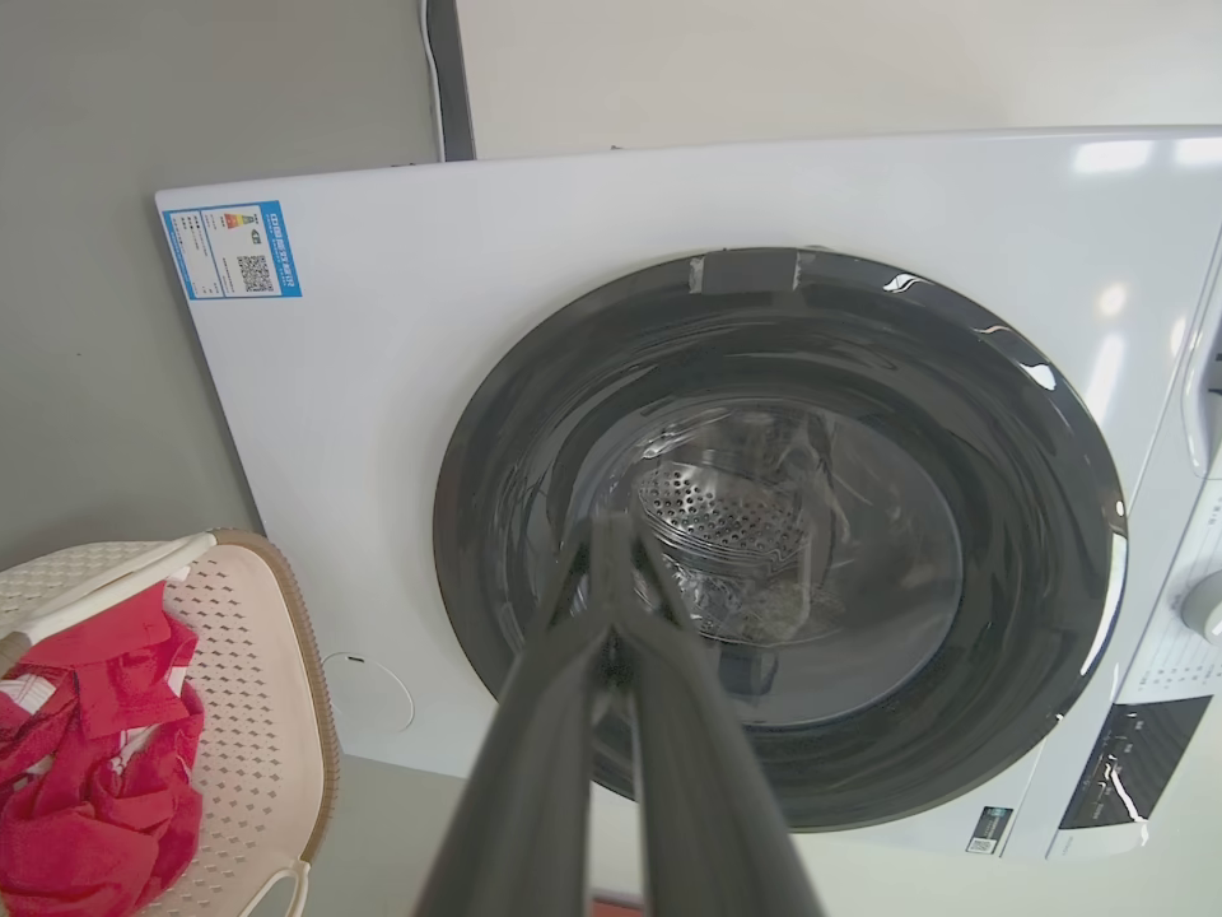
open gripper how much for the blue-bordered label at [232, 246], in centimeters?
6.5 cm
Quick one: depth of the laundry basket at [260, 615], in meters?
0.464 m
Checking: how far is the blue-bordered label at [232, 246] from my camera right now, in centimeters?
45.3 cm
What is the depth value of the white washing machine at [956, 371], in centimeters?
39.2 cm
